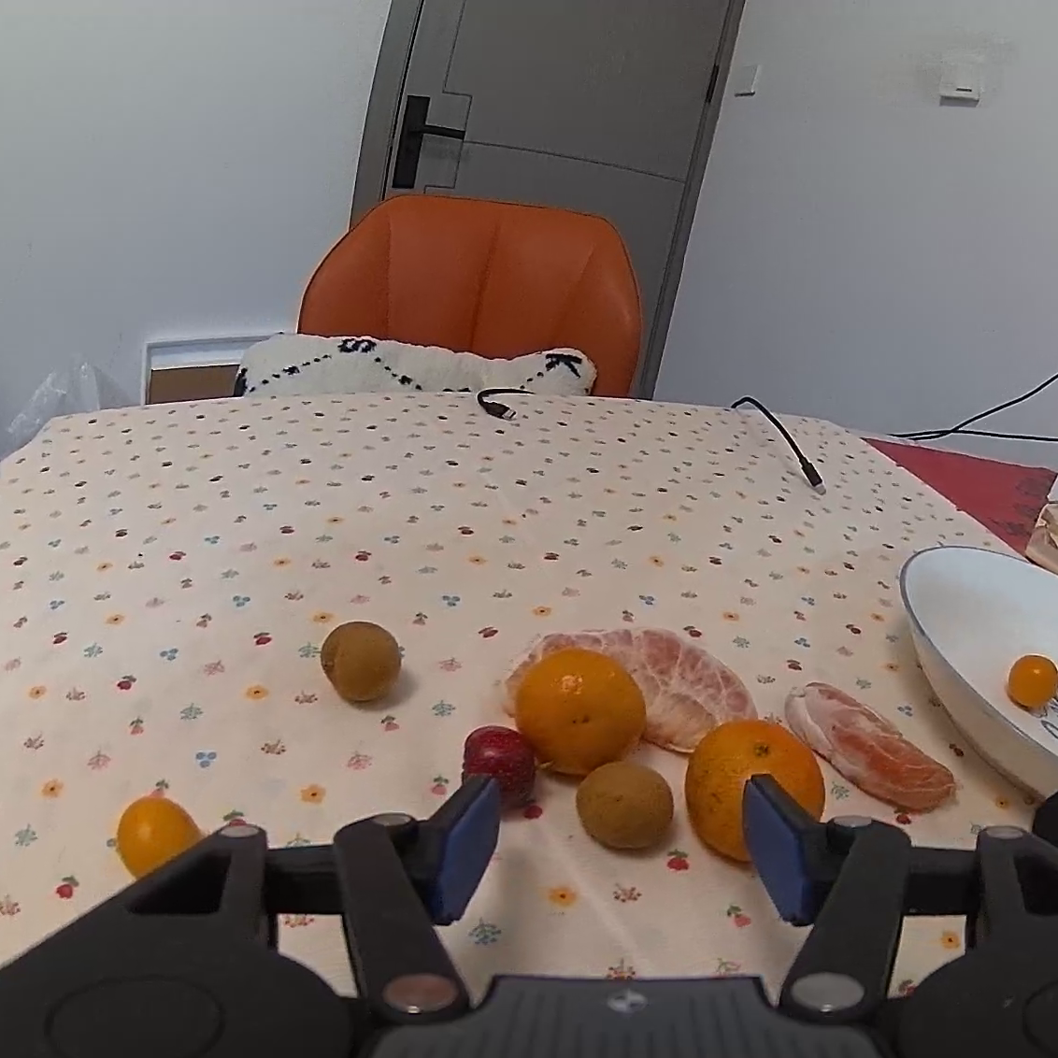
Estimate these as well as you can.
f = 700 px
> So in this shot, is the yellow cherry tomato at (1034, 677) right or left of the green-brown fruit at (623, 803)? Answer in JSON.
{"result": "right"}
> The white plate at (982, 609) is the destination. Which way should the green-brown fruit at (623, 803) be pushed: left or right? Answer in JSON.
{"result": "right"}
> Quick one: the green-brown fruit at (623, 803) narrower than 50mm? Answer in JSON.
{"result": true}
